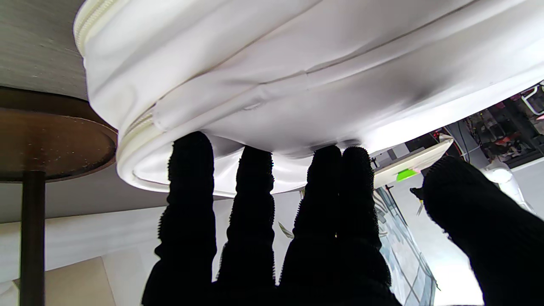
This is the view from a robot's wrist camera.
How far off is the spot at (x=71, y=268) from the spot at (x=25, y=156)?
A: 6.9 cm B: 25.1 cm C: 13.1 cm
B
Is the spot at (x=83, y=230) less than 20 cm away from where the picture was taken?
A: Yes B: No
B
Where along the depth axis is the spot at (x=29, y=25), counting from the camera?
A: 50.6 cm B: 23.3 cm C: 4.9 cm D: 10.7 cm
D
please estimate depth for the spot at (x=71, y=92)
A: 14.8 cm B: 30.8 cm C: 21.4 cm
A
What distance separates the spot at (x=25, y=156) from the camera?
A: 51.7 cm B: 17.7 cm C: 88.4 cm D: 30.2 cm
B
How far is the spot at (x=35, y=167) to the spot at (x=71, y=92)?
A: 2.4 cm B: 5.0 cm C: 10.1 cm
C
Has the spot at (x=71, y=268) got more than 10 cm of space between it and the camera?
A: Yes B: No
A
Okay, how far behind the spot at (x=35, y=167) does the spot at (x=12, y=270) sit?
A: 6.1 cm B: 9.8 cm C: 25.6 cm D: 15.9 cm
B
